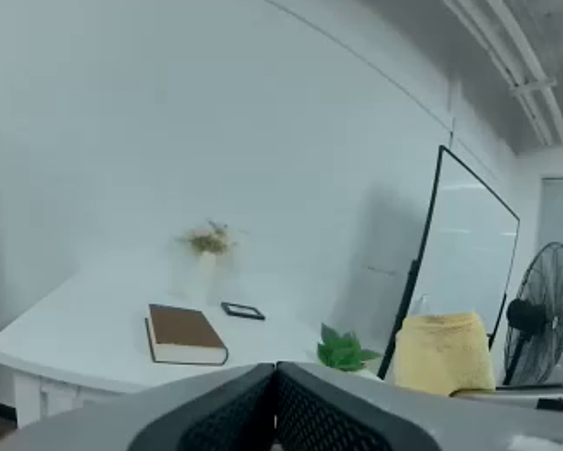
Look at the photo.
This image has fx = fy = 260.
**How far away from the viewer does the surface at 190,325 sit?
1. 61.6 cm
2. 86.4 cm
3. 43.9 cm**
1

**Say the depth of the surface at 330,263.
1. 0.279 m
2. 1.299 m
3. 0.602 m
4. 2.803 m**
2

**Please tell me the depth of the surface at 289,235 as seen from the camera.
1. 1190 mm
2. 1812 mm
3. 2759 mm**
1

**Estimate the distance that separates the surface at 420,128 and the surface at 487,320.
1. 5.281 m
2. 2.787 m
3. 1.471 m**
3

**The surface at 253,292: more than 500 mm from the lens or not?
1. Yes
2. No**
1

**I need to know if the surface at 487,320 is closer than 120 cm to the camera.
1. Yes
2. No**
2

